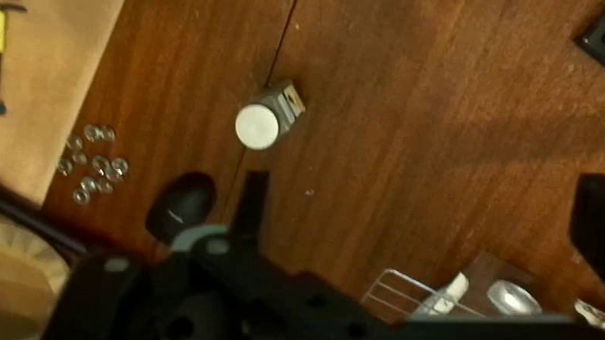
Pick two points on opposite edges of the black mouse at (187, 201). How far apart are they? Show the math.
True size ≈ 9.7 cm
Opposite edges: (153, 236), (212, 177)
Apparent size = √((212 - 153)² + (236 - 177)²) = 83 px
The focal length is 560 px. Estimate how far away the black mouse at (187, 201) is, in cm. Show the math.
Distance = focal length · true size / apparent size = 560 · 9.7 / 83 = 65.4 cm
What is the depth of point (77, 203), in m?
0.727
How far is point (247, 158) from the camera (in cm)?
65.9
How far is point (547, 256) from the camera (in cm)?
63.2
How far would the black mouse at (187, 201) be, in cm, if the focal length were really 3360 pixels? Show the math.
Distance = focal length · true size / apparent size = 3360 · 9.7 / 83 = 392.7 cm
